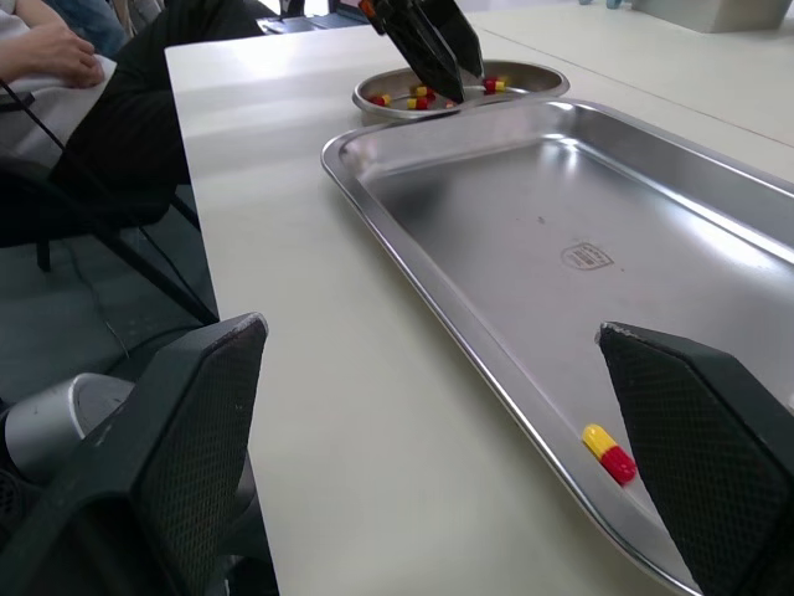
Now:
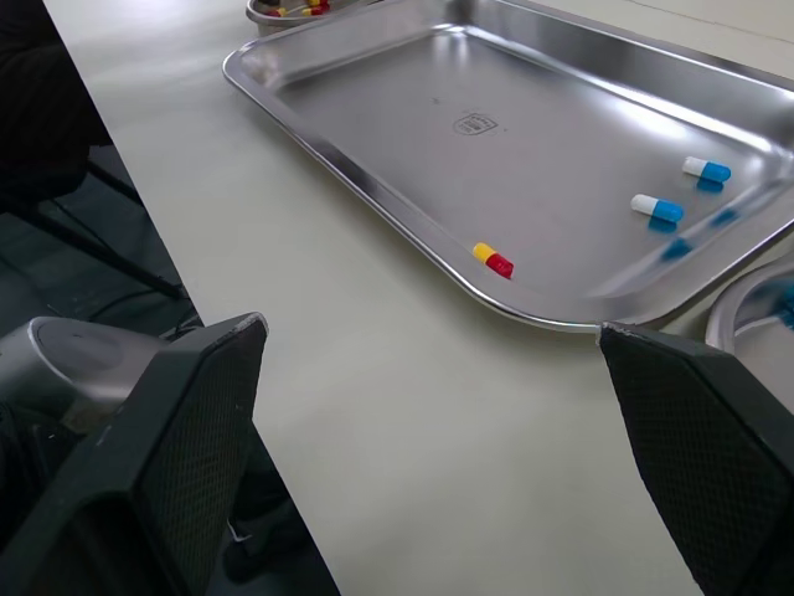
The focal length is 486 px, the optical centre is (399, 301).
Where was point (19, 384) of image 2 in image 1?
[46, 444]
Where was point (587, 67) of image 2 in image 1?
[713, 204]
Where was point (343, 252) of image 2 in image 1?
[423, 402]
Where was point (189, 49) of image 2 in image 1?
[289, 122]
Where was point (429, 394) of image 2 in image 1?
out of view
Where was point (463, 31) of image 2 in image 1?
[574, 145]
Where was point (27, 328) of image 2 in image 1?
[70, 386]
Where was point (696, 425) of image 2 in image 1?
on the gripper
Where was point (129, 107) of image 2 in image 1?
[219, 176]
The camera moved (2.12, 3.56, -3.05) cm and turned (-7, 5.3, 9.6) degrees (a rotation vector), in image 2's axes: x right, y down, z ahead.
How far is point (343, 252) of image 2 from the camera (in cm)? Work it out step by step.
Match in image 1: (423, 402)
Lens distortion: small
With the camera's turn undone = (423, 402) rotated by (7, -5.3, -9.6) degrees = (389, 340)
Disparity in y = 340 − 252 = 88 px
Pixels from centre = 340 − 301 = 39 px
Depth = (focal length × move down − pixels from centre × move ahead) / disparity = (486 × 3.56 − 39 × (-3.05)) / 88 = (1730.16 − (-118.95)) / 88 = 1849.11 / 88 = 21.0 cm
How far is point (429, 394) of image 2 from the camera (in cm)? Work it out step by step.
Match in image 1: out of view, so can't triangulate
Depth by eye ≈ 16.2 cm
